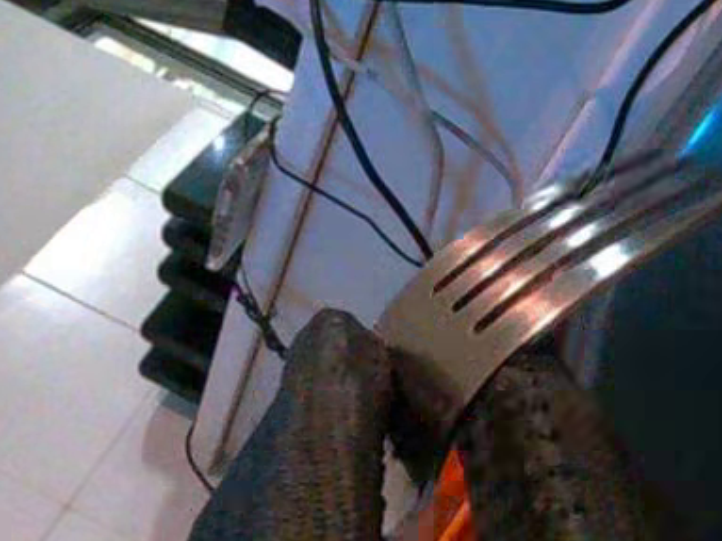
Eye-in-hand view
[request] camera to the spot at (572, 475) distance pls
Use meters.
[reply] Close to 0.067 m.
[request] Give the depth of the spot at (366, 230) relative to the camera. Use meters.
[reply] It's roughly 0.633 m from the lens.
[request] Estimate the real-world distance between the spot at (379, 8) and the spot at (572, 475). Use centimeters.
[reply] ~48.3 cm
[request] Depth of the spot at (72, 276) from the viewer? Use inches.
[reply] Approximately 44.5 in.
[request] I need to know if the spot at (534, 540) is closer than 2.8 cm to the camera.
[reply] no
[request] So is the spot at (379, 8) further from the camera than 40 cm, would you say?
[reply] yes
